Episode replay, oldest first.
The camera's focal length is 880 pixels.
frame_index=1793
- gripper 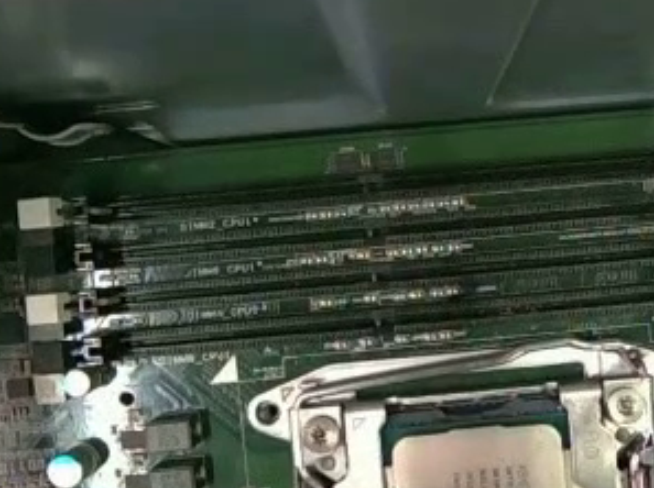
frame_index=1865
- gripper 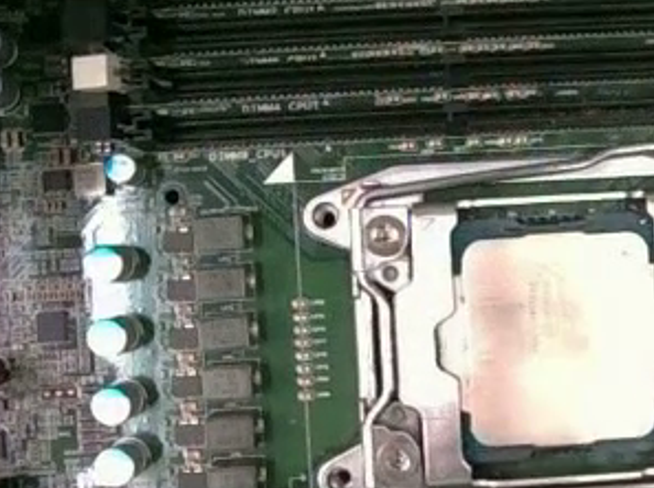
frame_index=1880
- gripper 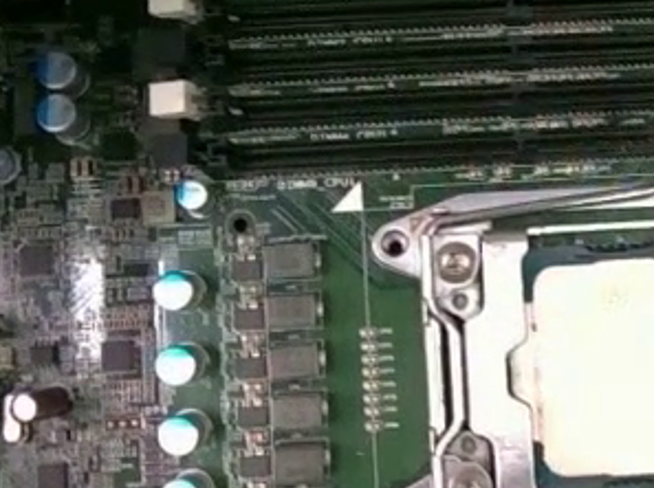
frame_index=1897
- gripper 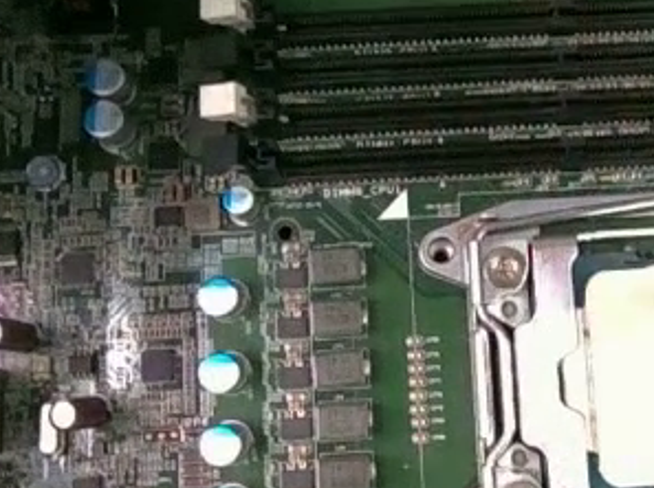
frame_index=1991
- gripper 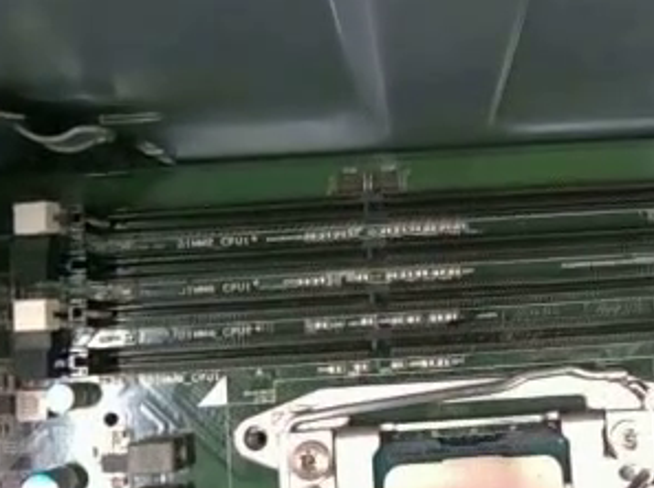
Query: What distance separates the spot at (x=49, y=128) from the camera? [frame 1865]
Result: 19.5 centimetres
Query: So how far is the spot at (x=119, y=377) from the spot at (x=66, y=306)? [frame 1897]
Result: 1.9 centimetres
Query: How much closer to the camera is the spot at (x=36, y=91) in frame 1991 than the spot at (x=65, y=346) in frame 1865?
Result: 2.6 centimetres
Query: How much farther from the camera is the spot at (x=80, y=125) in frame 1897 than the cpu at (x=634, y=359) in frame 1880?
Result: 2.6 centimetres
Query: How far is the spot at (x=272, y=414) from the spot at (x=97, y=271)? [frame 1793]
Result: 5.1 centimetres
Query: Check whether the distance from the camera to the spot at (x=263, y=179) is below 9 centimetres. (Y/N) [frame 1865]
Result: N
